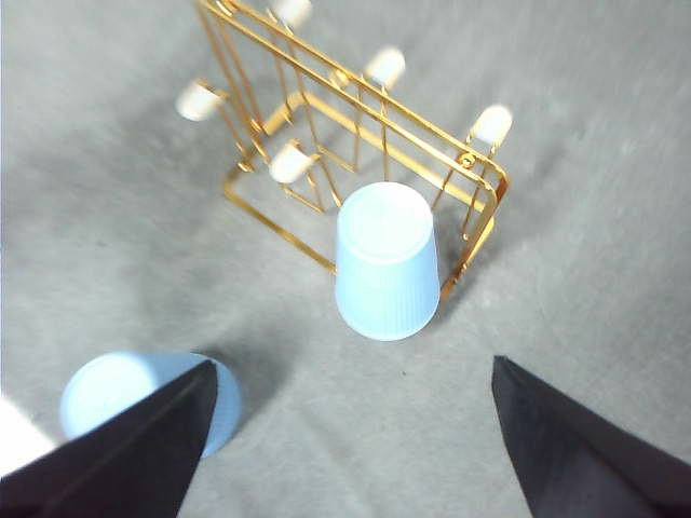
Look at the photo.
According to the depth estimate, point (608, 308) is 40.4 centimeters from the camera.
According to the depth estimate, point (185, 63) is 50.9 centimeters from the camera.
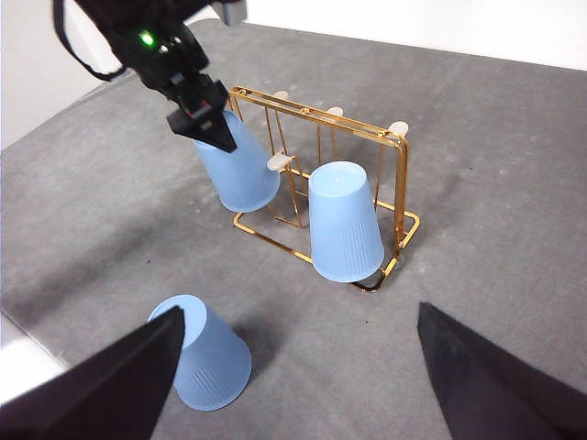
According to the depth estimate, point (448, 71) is 73.0 centimeters from the camera.
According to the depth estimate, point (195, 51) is 36.7 centimeters from the camera.
